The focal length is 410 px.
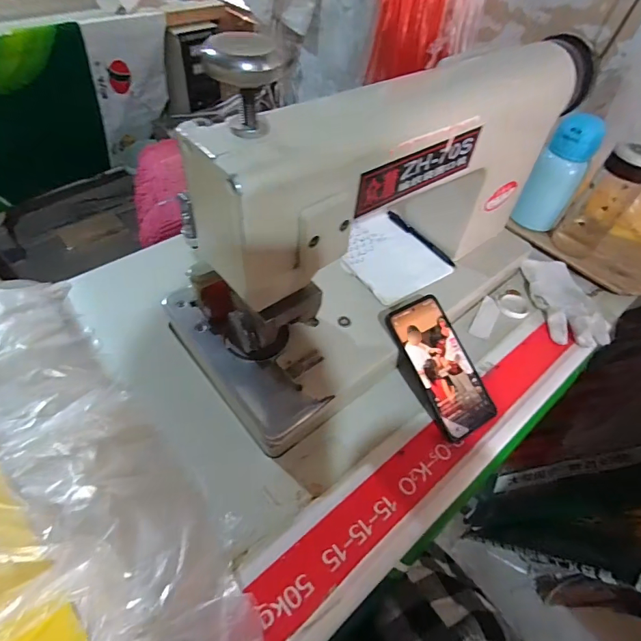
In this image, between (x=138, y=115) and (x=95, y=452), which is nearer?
(x=95, y=452)

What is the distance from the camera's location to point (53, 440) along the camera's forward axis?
396mm

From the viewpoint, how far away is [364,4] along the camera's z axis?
3.896 ft

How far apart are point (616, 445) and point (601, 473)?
7.5cm

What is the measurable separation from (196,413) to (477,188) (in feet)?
1.41

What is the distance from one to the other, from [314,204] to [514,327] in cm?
41.5

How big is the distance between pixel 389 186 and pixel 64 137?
1.87 metres

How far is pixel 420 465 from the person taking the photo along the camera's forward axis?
450 mm

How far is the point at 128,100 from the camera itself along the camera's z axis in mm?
1494

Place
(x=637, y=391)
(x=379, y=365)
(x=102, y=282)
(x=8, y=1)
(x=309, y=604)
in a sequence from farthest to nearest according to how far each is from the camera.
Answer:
1. (x=8, y=1)
2. (x=637, y=391)
3. (x=102, y=282)
4. (x=379, y=365)
5. (x=309, y=604)

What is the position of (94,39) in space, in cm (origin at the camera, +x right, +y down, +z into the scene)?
(-71.7, -89.3, 128.8)

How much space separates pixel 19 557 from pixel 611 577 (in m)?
0.87

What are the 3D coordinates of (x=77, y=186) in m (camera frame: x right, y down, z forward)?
(-1.056, -0.581, 1.763)

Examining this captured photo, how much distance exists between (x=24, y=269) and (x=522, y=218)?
179.0 cm

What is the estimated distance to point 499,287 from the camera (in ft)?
2.09

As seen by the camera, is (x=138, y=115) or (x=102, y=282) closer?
(x=102, y=282)

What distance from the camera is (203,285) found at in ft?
1.47

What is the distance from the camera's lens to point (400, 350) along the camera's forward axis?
482mm

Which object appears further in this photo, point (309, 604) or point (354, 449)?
point (354, 449)

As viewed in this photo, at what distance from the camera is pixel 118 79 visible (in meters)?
1.36

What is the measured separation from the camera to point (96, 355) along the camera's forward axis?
49.3 cm

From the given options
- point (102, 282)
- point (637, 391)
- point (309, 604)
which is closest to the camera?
point (309, 604)

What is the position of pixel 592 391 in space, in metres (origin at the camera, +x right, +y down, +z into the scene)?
(0.688, 0.179, 1.027)
